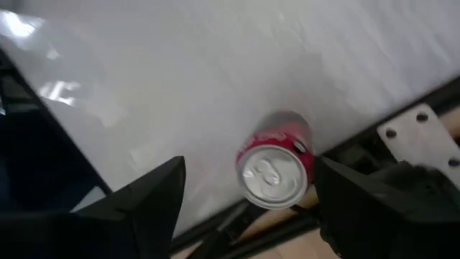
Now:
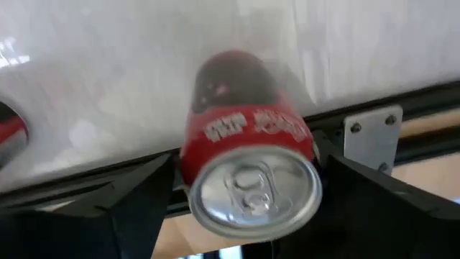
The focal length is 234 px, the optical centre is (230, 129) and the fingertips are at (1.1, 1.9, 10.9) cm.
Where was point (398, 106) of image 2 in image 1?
[424, 103]
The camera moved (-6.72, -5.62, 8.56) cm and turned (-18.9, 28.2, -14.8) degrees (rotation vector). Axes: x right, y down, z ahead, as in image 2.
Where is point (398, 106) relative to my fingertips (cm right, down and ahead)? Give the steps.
Match in image 1: (424, 103)
Lens distortion: small
Without the rotation = (424, 103) rotated by (18.9, -28.2, 14.8) degrees = (292, 64)
Parallax in x = 292 - 398 = -106 px
Pixels from centre = 292 - 230 = 62 px
Depth = (focal length * move right - pixels from centre * move ahead) / parallax = (234 * (-6.72) - 62 * 8.56) / (-106) = (-1572.48 - 530.72) / (-106) = -2103.2 / (-106) = 19.8 cm
Right of the camera ≈ 14.4 cm
Down from the camera ≈ -2.0 cm
From the fingertips = (right, down, depth) - fingertips = (14.4, -2.0, 19.8) - (1.1, 1.9, 10.9) = (13.3, -3.9, 8.9) cm
Is that point where the fingertips would close? no
